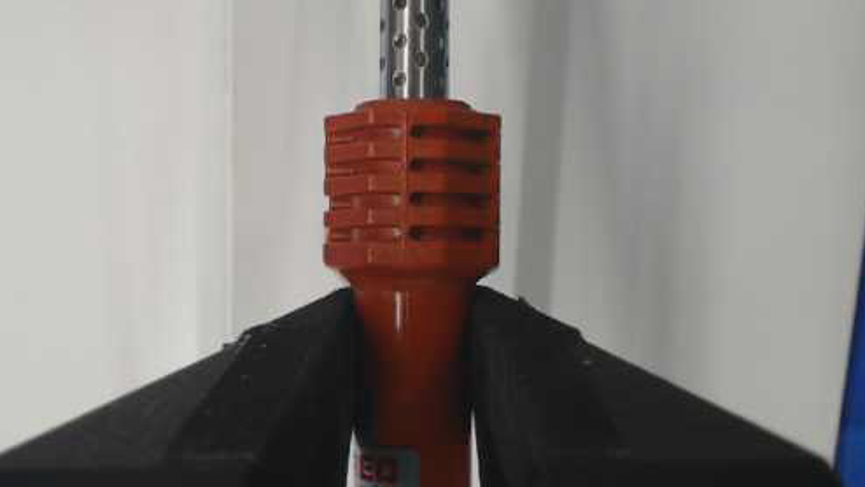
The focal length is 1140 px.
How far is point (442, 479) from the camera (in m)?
0.15
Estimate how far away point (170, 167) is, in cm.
21.8
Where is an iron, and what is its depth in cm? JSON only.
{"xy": [410, 284], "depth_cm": 14.9}
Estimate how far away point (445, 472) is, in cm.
15.2
